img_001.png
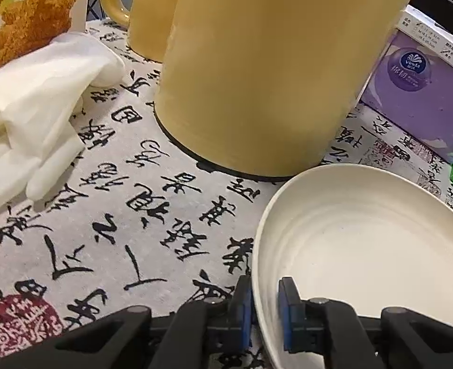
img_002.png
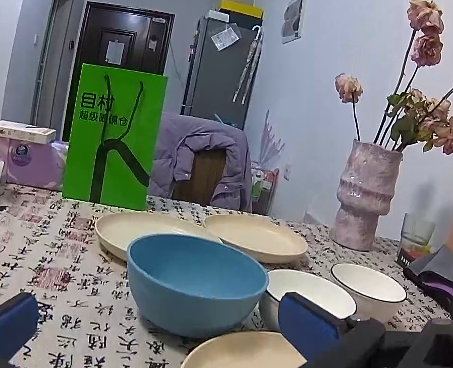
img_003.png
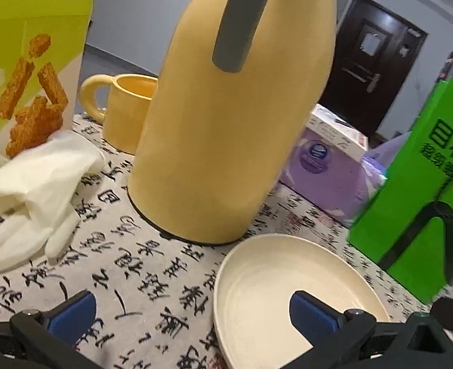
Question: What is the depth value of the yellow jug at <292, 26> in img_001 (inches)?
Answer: roughly 6.5 inches

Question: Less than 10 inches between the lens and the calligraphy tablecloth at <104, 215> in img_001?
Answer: yes

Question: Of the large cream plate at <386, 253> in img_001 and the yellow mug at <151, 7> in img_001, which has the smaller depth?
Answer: the large cream plate

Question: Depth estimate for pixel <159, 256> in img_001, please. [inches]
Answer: roughly 6.9 inches

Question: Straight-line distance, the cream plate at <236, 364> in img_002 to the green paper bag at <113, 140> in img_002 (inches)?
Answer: roughly 20.7 inches

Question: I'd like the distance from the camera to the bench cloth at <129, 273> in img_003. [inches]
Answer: roughly 9.0 inches

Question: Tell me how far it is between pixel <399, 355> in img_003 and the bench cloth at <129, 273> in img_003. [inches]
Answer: roughly 8.2 inches

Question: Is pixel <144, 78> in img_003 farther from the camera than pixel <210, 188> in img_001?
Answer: yes

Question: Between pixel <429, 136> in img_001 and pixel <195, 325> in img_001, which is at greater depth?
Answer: pixel <429, 136> in img_001

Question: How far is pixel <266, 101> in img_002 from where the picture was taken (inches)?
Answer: roughly 116.8 inches

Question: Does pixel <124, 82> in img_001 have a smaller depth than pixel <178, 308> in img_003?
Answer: no

